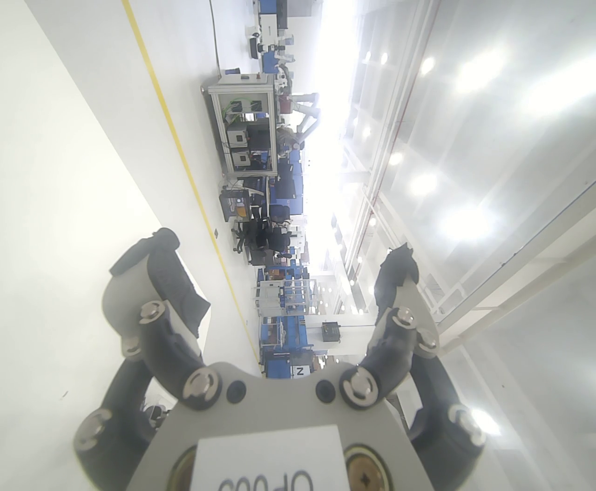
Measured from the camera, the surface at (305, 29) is 14.5 feet away.
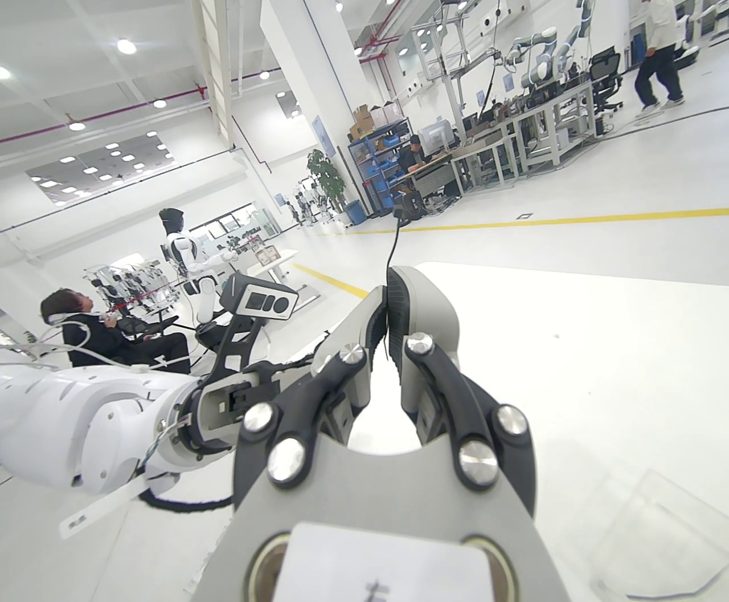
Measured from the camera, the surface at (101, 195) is 16.9 feet away.
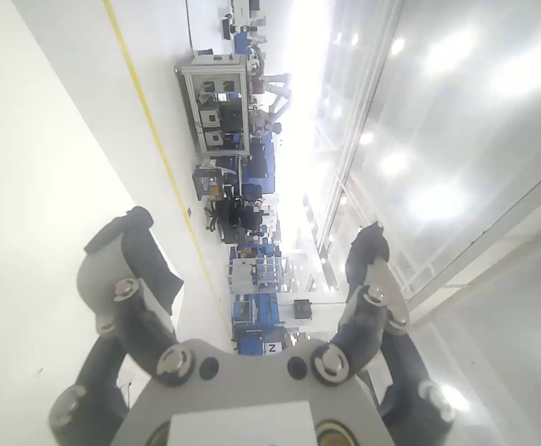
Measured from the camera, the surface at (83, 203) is 1.2 feet away.
